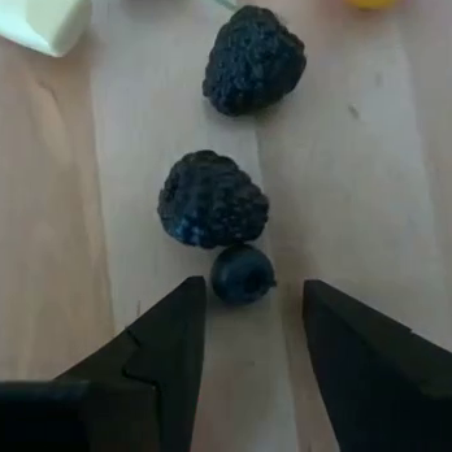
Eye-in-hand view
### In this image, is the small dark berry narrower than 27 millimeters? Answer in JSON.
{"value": true}

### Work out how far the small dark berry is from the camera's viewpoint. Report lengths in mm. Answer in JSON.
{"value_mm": 102}

